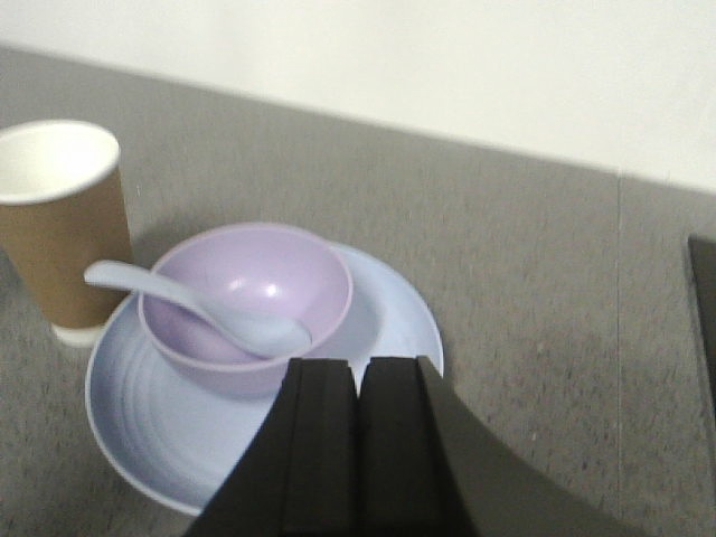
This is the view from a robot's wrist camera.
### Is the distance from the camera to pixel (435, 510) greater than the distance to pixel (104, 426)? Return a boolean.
False

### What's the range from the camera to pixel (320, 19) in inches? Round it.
Approximately 25 in.

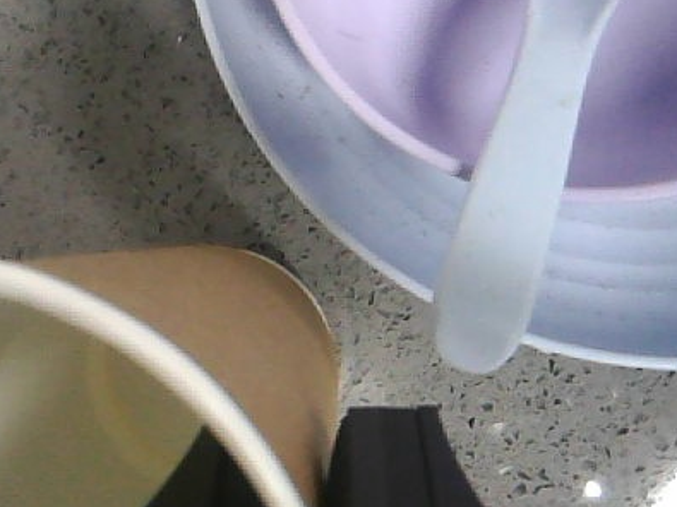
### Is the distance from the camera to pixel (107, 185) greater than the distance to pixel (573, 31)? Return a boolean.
True

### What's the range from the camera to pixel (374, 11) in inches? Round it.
Approximately 8 in.

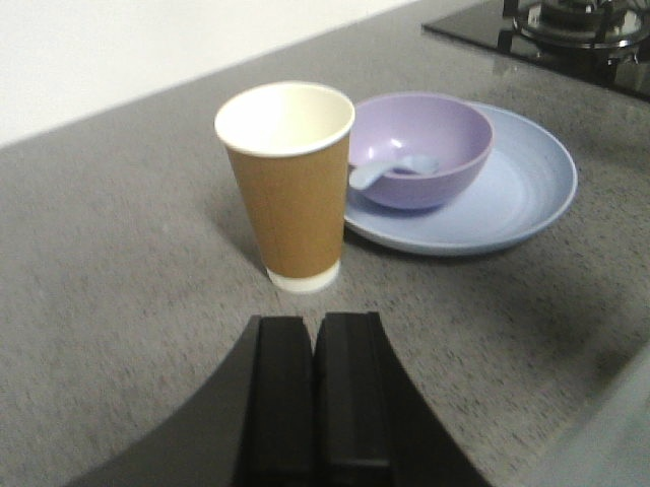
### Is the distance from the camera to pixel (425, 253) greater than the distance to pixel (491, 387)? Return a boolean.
True

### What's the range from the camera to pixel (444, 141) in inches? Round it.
Approximately 19 in.

